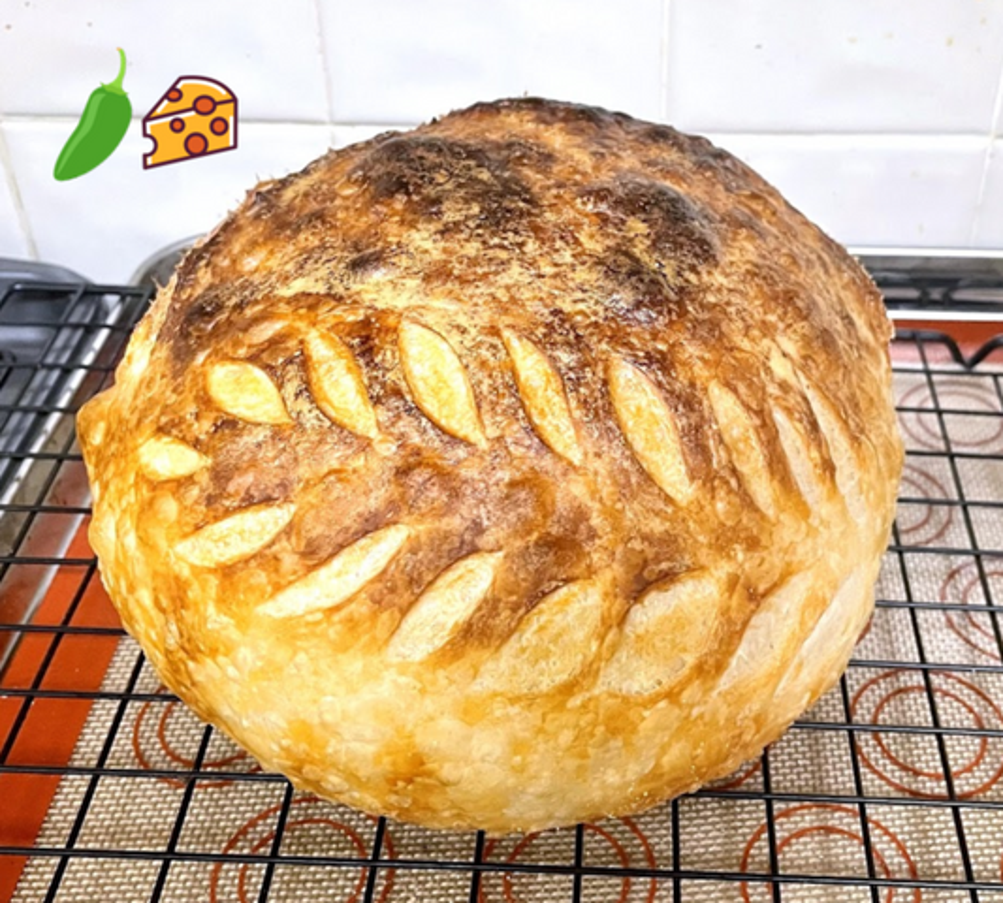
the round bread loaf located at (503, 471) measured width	225 mm
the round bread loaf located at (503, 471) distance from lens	462 mm
